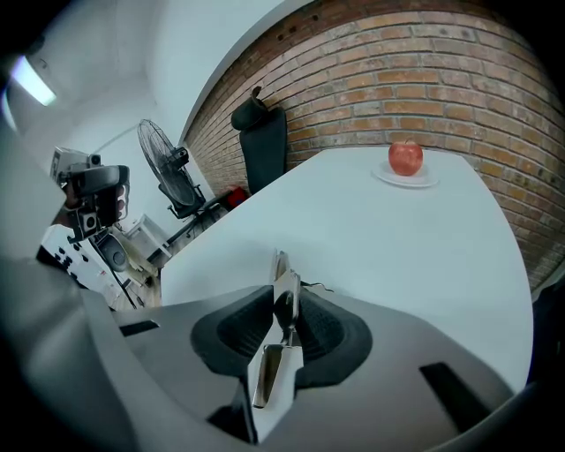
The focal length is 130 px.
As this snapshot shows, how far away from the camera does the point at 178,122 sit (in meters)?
1.19

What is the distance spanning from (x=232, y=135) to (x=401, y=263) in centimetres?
134.6

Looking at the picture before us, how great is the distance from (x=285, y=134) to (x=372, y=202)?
1.624 feet

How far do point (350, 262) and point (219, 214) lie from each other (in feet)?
8.31

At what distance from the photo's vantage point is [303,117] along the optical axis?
580mm

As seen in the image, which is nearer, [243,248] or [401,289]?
[401,289]

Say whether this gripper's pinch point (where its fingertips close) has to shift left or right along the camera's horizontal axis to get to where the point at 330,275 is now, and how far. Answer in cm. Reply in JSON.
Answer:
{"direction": "right", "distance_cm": 6.2}

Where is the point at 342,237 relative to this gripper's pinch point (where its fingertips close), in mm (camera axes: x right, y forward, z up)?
(91, 74, 35)

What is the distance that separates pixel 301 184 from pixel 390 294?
12.61 inches

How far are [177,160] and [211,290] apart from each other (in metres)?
1.14

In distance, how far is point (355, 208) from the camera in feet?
0.70

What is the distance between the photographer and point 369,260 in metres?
0.14

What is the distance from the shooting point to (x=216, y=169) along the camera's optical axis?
1679mm

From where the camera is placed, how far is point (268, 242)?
22.1cm

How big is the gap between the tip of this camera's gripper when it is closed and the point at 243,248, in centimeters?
13.9

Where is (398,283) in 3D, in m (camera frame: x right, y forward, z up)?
(0.120, 0.107, -0.062)

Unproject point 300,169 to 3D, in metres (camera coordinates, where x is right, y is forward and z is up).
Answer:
(0.063, 0.461, 0.196)

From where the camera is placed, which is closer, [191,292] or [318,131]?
[191,292]

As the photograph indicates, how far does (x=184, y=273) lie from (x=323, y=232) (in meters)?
0.27

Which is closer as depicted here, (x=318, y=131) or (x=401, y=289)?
(x=401, y=289)

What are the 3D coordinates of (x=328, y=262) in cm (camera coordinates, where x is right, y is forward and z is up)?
(5.7, 15.8, -4.8)

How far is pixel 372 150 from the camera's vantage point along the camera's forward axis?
428mm

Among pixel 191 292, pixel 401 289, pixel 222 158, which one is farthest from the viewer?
pixel 222 158

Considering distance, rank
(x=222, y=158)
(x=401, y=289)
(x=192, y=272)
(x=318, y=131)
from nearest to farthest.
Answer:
1. (x=401, y=289)
2. (x=192, y=272)
3. (x=318, y=131)
4. (x=222, y=158)

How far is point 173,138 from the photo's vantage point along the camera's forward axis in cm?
163.8

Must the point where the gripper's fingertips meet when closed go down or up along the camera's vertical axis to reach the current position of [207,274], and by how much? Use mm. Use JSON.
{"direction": "down", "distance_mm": 34}

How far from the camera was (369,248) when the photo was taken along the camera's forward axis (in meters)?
0.15
